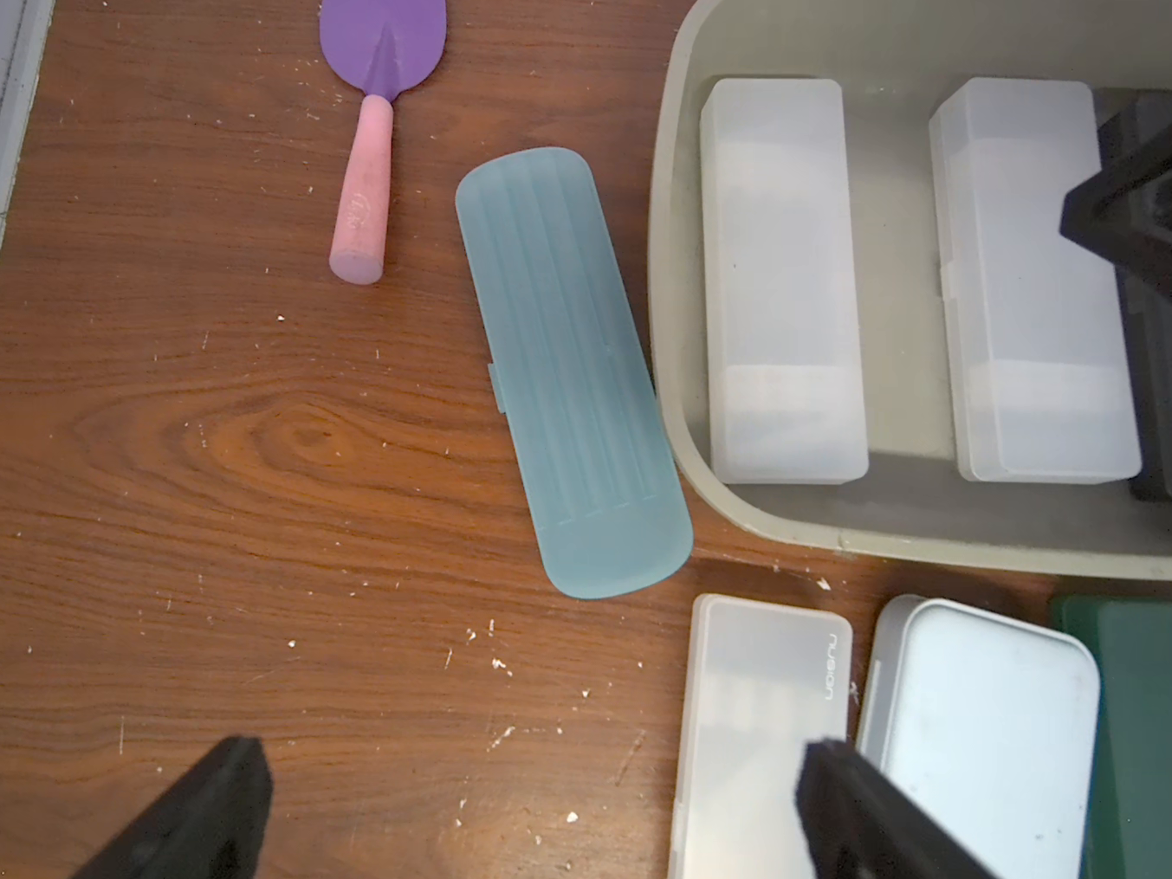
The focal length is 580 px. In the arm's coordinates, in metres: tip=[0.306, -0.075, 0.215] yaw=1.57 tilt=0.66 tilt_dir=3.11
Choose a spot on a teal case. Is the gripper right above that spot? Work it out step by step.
Teal case: at (570, 371)
Where the gripper would land: (520, 595)
Error right in the picture ≈ 0.025 m
Error up in the picture ≈ 0.105 m
Picture right, in the arm's axes = (cos(yaw), sin(yaw)) = (cos(1.57), sin(1.57)) = (0.001, 1.000)
Picture up, in the arm's axes = (-sin(yaw), cos(yaw)) = (-1.000, 0.001)
Move = error right × picture right + error up × picture up = 0.025 × (0.001, 1.000) + 0.105 × (-1.000, 0.001) = (-0.105, 0.025) m
Goal = tip + move = (0.306, -0.075) + (-0.105, 0.025) = (0.201, -0.050) m
Length of the move = √((-0.105)² + 0.025²) = 0.108 m
Lined up (within 0.02 m)? 0.108 ≥ 0.02, so no
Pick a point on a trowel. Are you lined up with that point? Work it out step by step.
Trowel: at (383, 36)
Where the gripper would land: (520, 595)
Error right in the picture ≈ -0.083 m
Error up in the picture ≈ 0.299 m
Picture right, in the arm's axes = (cos(yaw), sin(yaw)) = (cos(1.57), sin(1.57)) = (0.001, 1.000)
Picture up, in the arm's axes = (-sin(yaw), cos(yaw)) = (-1.000, 0.001)
Move = error right × picture right + error up × picture up = -0.083 × (0.001, 1.000) + 0.299 × (-1.000, 0.001) = (-0.299, -0.083) m
Goal = tip + move = (0.306, -0.075) + (-0.299, -0.083) = (0.007, -0.158) m
Length of the move = √((-0.299)² + (-0.083)²) = 0.310 m
Lined up (within 0.02 m)? 0.310 ≥ 0.02, so no
